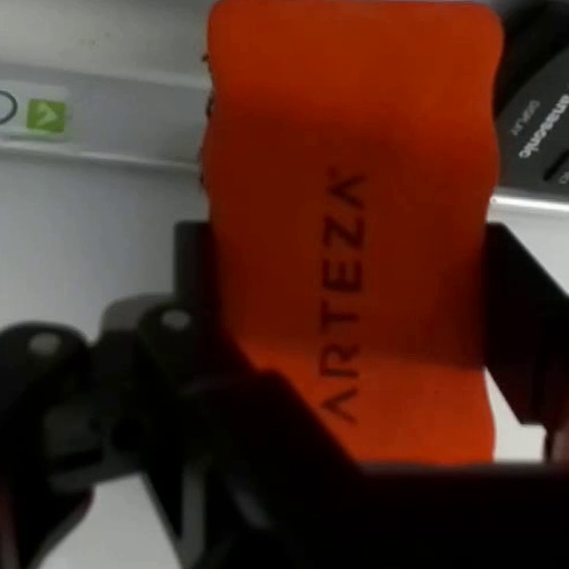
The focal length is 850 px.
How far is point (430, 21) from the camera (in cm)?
15.9
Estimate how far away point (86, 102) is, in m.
0.212
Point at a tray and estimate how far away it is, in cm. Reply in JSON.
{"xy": [13, 14], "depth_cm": 20.6}
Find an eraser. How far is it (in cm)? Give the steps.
Position in the image: (356, 141)
Edges: (211, 227), (483, 232)
Size in pixels = √((483 − 211)² + (232 − 227)²) = 272 px
Real size ≈ 5.0 cm
Depth = focal length × real size / size in pixels = 850 × 5.0 / 272 = 15.6 cm
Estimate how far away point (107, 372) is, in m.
0.120
